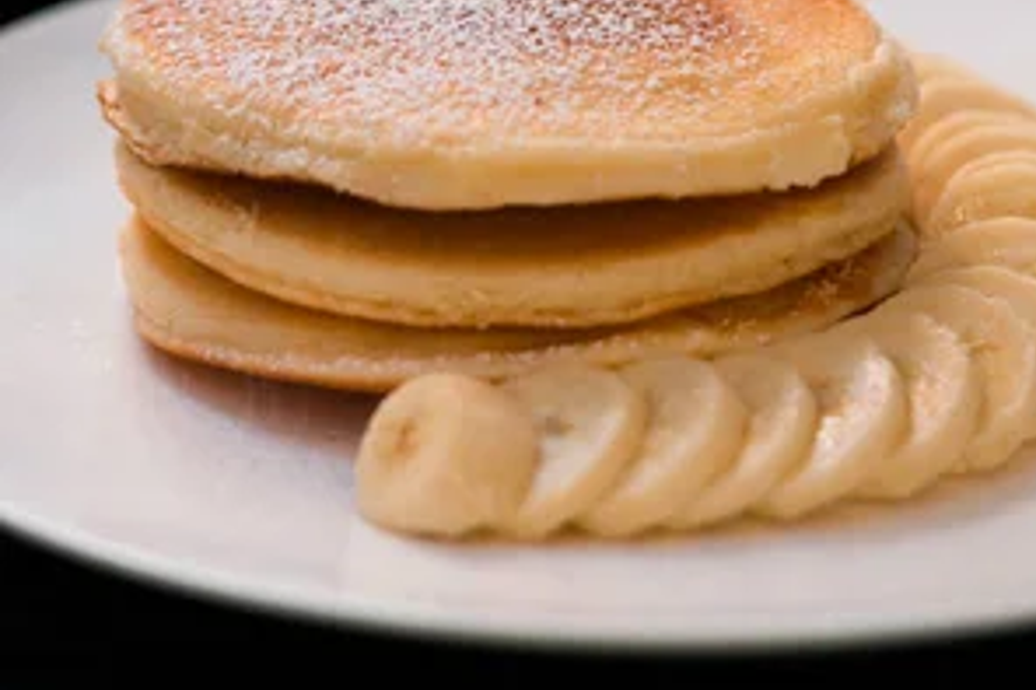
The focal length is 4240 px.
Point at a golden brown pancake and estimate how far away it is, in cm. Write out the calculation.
Location: (509, 57)
Opposite edges: (110, 57), (901, 57)
Size in pixels = 901 - 110 = 791 px
True size ≈ 12.1 cm
Depth = focal length × true size / size in pixels = 4240 × 12.1 / 791 = 64.9 cm
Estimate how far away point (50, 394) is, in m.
0.634
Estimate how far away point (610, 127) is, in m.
0.625
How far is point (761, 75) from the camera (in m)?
0.646
